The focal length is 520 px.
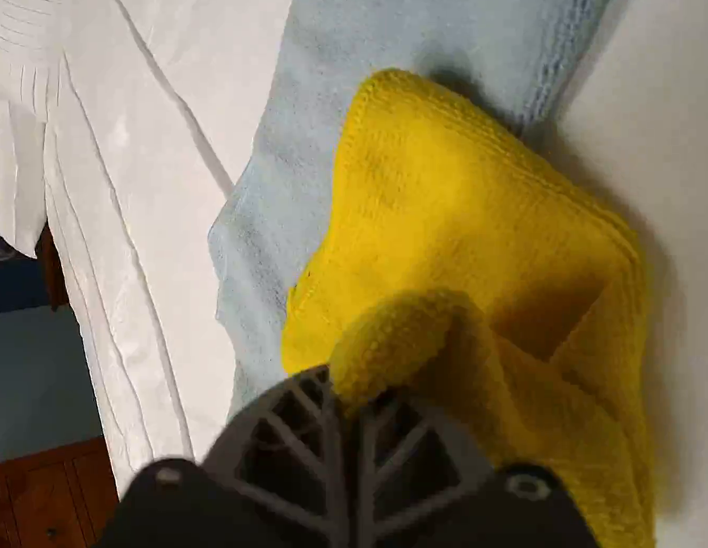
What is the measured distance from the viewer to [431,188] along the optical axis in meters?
0.139

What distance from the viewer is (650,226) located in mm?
111

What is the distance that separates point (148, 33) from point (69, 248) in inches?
30.97

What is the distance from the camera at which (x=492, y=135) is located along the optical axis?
125 millimetres

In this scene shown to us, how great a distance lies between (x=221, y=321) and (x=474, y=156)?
0.232m

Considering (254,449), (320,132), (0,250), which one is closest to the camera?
(254,449)

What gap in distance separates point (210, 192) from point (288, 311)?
0.146 meters

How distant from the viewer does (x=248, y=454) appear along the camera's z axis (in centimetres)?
8.6

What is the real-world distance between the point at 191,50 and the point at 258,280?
0.204 meters

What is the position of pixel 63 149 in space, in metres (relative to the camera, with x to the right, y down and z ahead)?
(-0.588, -0.249, 0.976)

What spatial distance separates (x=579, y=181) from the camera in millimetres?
122

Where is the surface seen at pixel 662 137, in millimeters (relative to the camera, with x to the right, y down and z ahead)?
(68, -29, 106)

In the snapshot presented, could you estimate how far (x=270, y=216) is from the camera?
24.5 cm

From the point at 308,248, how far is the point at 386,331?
0.389ft

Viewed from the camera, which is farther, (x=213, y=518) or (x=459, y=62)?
(x=459, y=62)

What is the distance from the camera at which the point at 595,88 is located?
0.116 m

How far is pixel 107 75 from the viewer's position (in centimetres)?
60.0

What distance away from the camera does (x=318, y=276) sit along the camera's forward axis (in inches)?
7.78

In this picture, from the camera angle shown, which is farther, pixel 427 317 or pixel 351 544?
pixel 427 317

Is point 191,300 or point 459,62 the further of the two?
point 191,300

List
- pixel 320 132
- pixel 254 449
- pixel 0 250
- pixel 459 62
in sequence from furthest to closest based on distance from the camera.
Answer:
pixel 0 250
pixel 320 132
pixel 459 62
pixel 254 449

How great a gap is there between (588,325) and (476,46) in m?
0.080

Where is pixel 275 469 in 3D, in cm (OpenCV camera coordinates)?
(-1.4, 3.4, 8.8)
